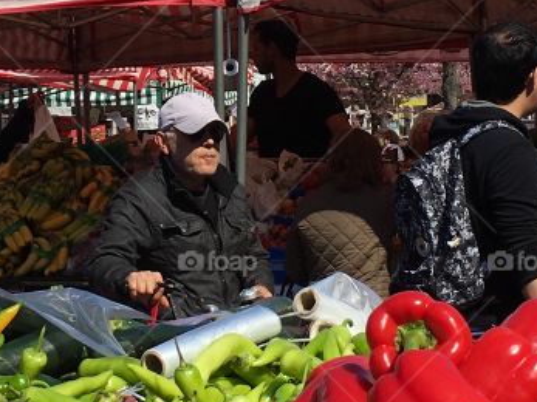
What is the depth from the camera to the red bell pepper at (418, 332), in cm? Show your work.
Edge pixels: (365, 335), (471, 335)
True span across the line of sight ≈ 21.1 cm
Apparent span = 471 - 365 = 106 px
Focal length ≈ 1460 px
Depth = focal length · true span / apparent span = 1460 · 21.1 / 106 = 290.6 cm
